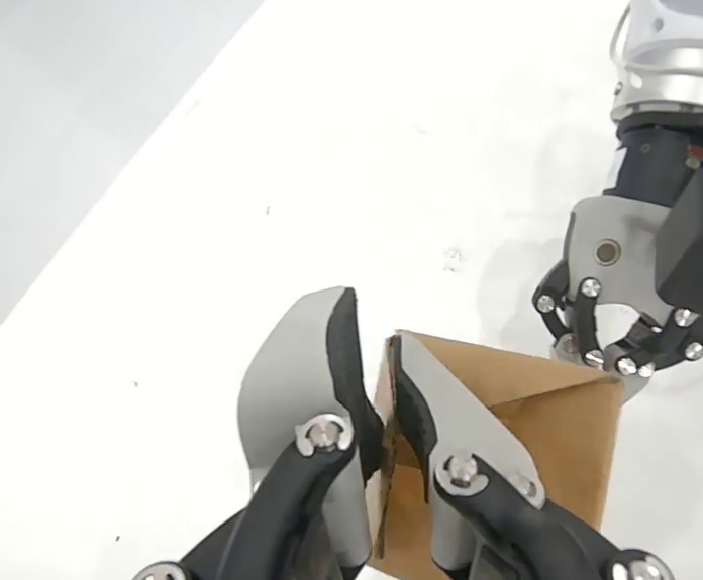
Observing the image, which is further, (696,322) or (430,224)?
(430,224)

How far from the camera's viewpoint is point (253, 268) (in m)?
0.415

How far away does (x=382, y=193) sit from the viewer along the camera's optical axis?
434 mm

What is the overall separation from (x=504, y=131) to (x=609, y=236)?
268mm

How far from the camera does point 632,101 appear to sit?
210 millimetres

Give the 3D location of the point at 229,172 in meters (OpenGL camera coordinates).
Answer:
(-0.109, 0.105, -0.461)

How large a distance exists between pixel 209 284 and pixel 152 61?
1.433m

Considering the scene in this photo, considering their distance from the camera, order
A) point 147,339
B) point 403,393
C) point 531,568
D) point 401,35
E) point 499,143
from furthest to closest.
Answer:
1. point 401,35
2. point 499,143
3. point 147,339
4. point 403,393
5. point 531,568

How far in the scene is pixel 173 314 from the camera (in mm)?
405

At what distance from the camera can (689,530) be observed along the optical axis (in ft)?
0.931

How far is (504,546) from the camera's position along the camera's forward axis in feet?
0.238

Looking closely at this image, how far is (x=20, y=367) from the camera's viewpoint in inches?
15.67

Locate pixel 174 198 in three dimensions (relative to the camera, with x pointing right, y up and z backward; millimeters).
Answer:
(-156, 81, -455)

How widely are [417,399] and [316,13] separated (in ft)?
1.763

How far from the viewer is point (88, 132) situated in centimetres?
147.7

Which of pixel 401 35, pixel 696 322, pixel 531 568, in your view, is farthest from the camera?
pixel 401 35

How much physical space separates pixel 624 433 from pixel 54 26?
2.033 m

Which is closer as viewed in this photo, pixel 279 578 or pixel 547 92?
pixel 279 578

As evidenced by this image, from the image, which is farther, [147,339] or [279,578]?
[147,339]

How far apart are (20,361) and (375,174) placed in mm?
328

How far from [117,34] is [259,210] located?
155.2 centimetres

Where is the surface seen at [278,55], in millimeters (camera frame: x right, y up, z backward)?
(-73, 236, -519)

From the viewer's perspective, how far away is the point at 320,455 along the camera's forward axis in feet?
0.299
